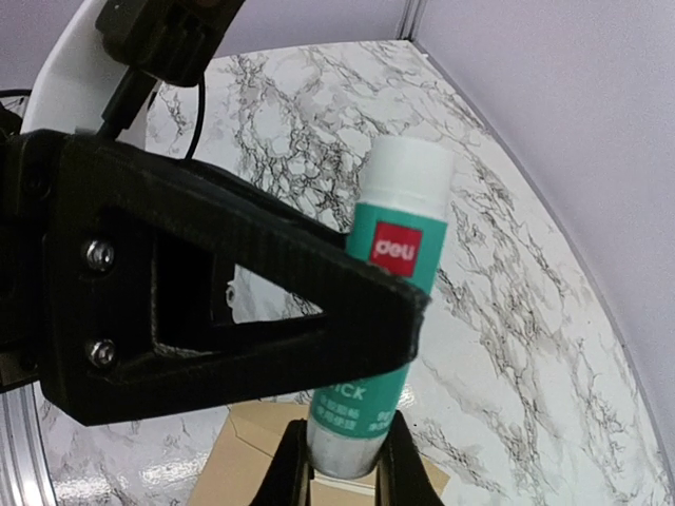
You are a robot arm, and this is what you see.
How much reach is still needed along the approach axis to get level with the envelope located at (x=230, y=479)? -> Approximately 4in.
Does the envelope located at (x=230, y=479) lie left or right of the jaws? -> Looks like left.
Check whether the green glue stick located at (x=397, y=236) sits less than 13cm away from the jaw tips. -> Yes
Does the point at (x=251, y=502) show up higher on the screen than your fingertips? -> No.
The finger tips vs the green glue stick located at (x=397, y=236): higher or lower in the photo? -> In the photo, the finger tips appear lower than the green glue stick located at (x=397, y=236).
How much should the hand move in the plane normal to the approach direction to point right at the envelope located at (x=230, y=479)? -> Shift 3in to the left and 9in down.
